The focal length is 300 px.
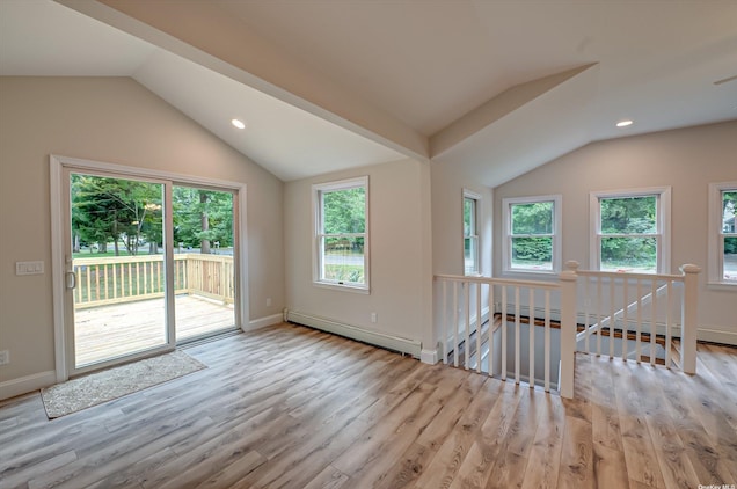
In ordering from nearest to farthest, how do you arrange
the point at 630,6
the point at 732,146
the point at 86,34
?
the point at 630,6, the point at 86,34, the point at 732,146

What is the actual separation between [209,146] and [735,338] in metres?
6.98

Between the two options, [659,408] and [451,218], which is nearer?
[659,408]

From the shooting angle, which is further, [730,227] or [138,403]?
[730,227]

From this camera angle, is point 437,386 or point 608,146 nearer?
point 437,386

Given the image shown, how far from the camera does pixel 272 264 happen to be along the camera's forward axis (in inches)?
186

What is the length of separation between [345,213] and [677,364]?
406 centimetres

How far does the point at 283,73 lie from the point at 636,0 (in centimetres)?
215

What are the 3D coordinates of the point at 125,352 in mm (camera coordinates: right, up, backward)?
(-2651, -1181, -3274)

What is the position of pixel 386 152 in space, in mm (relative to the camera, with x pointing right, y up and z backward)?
(204, 1055, -3435)

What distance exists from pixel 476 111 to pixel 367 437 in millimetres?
2946

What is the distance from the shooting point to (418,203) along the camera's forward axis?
134 inches

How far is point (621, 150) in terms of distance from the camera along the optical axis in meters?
4.35

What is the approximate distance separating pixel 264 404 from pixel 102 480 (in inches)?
39.5

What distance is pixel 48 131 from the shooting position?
2.75m

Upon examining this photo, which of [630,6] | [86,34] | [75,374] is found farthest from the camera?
[75,374]

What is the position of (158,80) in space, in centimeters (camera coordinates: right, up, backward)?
(-222, 173, -317)

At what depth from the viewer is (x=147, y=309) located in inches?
140

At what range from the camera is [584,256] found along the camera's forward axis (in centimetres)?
464

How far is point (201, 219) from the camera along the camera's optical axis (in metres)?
4.03

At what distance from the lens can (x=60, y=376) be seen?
9.25 feet

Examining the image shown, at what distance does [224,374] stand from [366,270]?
193 centimetres

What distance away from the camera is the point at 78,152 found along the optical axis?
2916 millimetres
